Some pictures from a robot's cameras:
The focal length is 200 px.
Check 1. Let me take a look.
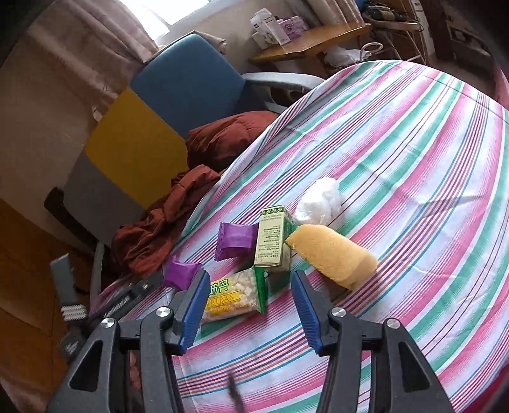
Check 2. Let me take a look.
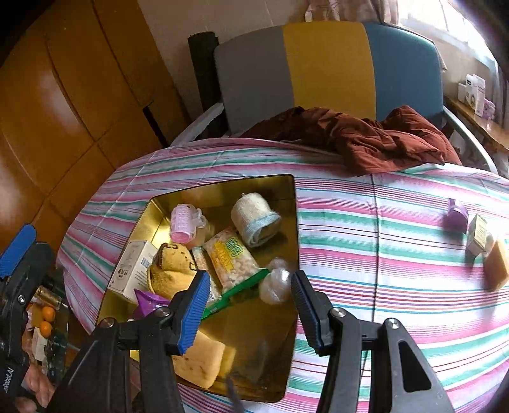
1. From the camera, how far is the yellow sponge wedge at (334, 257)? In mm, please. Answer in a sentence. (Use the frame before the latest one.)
It's 140 millimeters away.
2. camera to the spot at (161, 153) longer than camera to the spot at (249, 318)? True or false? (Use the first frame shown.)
true
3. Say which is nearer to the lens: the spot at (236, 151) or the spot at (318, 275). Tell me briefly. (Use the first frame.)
the spot at (318, 275)
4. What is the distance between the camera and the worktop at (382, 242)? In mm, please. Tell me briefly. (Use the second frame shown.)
224 millimeters, roughly.
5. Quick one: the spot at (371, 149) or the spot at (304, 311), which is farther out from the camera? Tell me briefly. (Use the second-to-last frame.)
Probably the spot at (371, 149).
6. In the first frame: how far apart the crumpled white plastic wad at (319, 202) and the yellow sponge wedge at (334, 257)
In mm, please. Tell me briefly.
roughly 72 millimeters
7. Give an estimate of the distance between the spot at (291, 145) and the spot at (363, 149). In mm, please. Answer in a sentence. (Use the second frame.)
That's roughly 164 millimeters.
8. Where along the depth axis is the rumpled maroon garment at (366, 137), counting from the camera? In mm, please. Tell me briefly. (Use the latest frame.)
Estimated at 291 millimeters.
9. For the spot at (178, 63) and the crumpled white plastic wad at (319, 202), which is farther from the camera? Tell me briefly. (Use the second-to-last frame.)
The spot at (178, 63), by depth.
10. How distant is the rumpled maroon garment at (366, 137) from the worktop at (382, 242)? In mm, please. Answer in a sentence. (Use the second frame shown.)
The distance is about 200 millimeters.
